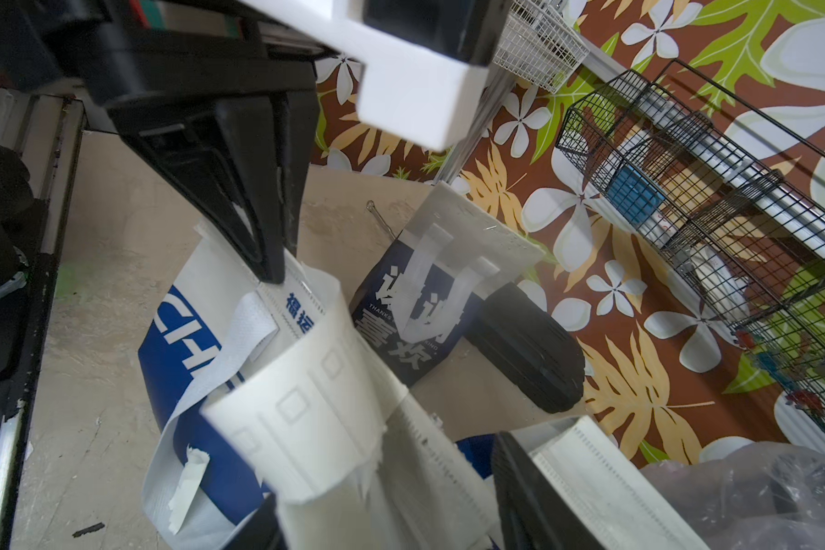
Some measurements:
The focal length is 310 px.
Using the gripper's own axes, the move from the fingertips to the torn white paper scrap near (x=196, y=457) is 13 centimeters to the left, 8 centimeters down and 5 centimeters forward.
